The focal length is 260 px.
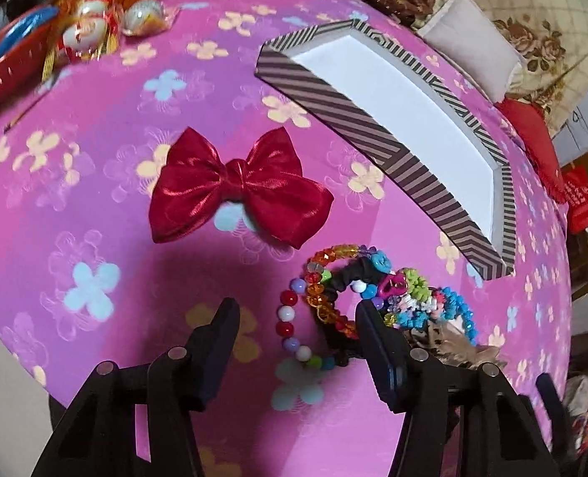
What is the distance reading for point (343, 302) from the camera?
6.45 inches

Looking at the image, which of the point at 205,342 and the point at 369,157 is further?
the point at 369,157

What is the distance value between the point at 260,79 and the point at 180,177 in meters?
0.136

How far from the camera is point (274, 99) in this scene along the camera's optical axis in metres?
0.202

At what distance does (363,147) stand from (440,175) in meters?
0.113

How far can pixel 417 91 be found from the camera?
0.990ft

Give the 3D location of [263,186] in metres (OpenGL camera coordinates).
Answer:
(-0.017, 0.030, -0.146)

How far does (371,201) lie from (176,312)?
162 millimetres

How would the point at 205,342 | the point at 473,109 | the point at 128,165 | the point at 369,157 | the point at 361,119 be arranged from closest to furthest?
the point at 205,342
the point at 128,165
the point at 361,119
the point at 369,157
the point at 473,109

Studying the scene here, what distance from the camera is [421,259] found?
7.92 inches

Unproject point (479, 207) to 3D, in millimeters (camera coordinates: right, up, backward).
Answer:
(237, 41, -266)

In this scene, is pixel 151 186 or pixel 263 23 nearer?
pixel 151 186

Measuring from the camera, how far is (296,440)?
0.124 m

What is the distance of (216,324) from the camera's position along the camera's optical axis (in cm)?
9.7

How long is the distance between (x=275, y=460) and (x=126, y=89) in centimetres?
29.7

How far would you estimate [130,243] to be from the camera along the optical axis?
0.130m

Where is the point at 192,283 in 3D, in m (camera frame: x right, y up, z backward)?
(-0.058, -0.025, -0.136)

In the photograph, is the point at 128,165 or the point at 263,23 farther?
the point at 263,23

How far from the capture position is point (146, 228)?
136 millimetres

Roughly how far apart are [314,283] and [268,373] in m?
0.060

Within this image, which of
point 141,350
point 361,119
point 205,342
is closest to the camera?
point 205,342

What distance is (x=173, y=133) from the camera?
0.160 metres

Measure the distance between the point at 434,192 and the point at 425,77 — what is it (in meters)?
0.232
